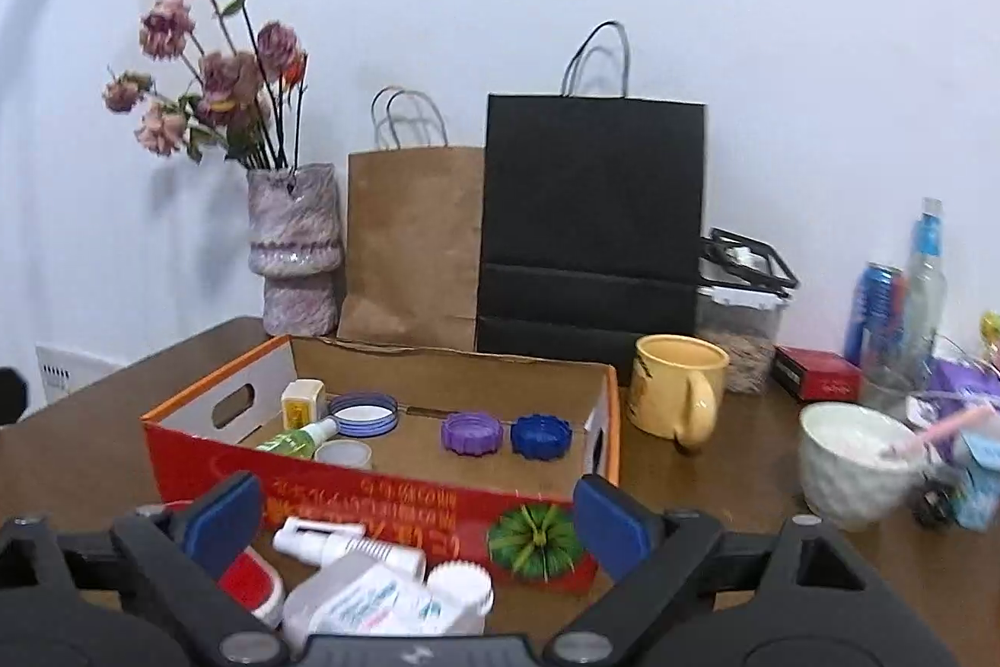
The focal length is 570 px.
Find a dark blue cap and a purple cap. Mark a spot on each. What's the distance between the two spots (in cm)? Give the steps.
Dark blue cap: pixel (540, 436), depth ≈ 47.9 cm
Purple cap: pixel (472, 432), depth ≈ 48.4 cm
Gap in the image plane ≈ 5.9 cm
Depth gap = 48.4 - 47.9 = 0.5 cm
Distance = √(gap in the image plane² + depth gap²) = √(5.9² + 0.5²) = 5.9 cm
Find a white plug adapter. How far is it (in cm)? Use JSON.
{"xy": [302, 400], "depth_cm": 50.9}
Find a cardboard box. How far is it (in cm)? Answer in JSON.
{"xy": [386, 503], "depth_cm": 33.5}
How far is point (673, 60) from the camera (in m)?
0.600
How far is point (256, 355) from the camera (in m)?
0.534
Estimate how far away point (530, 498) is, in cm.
30.5
